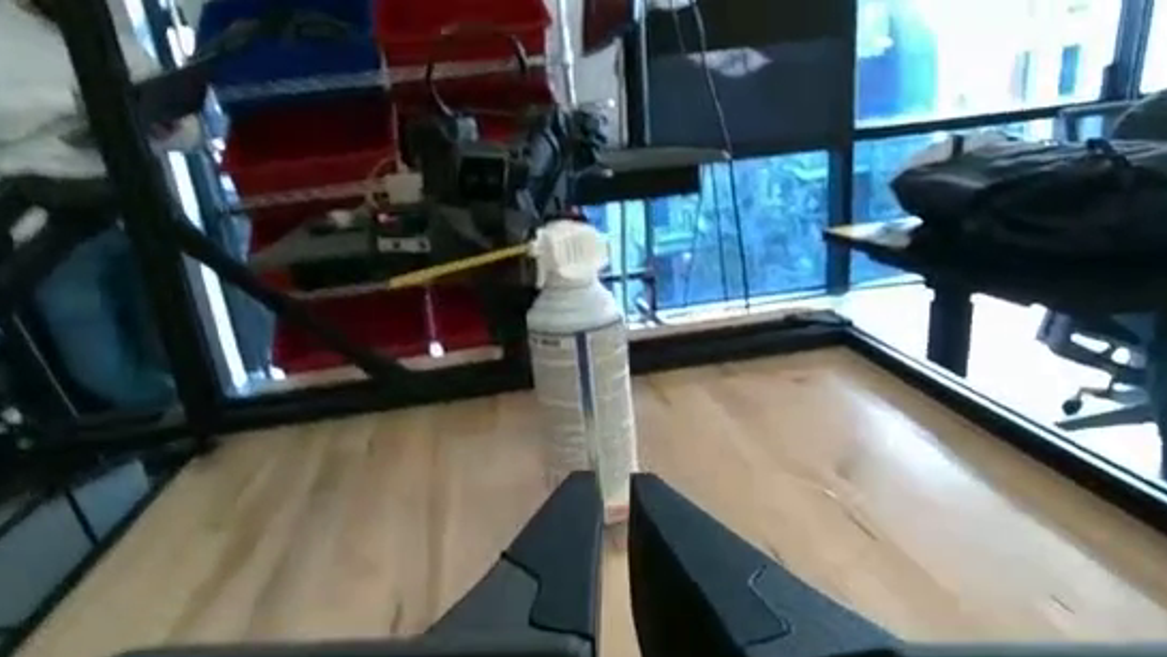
Which is further into the scene, the cloth at (1, 84) or the white cap at (568, 245)?
Answer:
The cloth
What's the actual width across the white cap at (568, 245)?
Answer:
Approximately 50 millimeters
How far do you reckon the cloth at (1, 84) is from the white cap at (568, 245)?
Answer:
Approximately 1869 millimeters
